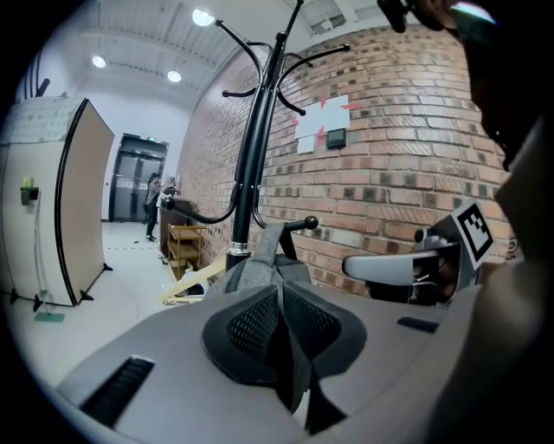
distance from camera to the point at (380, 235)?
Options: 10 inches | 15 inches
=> 15 inches
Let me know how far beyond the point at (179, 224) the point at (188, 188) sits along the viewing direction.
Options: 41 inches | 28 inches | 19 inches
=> 19 inches
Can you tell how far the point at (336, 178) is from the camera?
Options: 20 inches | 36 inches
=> 20 inches
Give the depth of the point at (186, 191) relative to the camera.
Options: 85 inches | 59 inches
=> 85 inches
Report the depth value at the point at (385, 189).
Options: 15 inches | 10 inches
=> 15 inches
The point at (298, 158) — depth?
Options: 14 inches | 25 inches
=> 25 inches
